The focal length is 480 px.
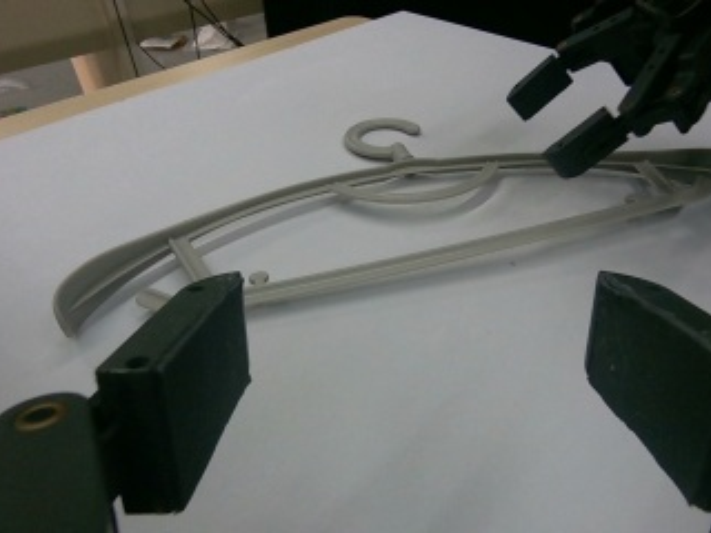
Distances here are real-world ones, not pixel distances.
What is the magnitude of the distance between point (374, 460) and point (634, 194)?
261mm

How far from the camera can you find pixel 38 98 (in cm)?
199.4

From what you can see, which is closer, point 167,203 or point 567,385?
point 567,385

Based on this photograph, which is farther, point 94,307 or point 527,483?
point 94,307

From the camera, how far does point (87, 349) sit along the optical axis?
0.232 m

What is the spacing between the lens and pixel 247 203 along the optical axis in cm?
29.8

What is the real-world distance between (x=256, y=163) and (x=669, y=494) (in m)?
0.314

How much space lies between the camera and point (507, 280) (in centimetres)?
26.6

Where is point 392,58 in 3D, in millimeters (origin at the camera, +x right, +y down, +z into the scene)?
(41, -228, 528)

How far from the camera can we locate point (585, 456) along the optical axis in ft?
0.624

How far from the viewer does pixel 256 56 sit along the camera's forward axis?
1.896 ft

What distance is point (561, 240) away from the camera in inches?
11.55

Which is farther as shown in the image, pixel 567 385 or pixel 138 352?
pixel 567 385

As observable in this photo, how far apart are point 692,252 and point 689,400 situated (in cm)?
26.5

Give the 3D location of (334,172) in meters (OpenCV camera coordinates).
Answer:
(-0.015, -0.069, 0.354)

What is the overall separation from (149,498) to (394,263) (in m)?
0.210

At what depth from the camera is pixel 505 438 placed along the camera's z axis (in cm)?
19.6

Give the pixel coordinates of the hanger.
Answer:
[94,287]
